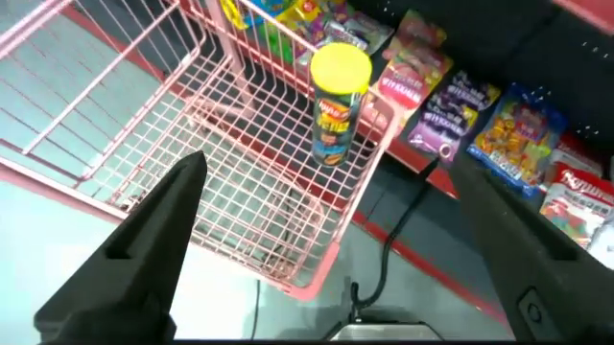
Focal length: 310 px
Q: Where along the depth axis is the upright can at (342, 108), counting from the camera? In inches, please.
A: 14.8
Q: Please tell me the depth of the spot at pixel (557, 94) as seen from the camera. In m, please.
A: 0.696
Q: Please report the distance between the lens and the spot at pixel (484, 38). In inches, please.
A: 27.2
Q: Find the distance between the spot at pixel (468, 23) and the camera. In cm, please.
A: 68.4
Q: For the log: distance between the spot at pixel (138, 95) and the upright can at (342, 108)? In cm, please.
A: 111.8
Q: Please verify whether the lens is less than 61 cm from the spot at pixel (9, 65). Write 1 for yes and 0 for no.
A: 0
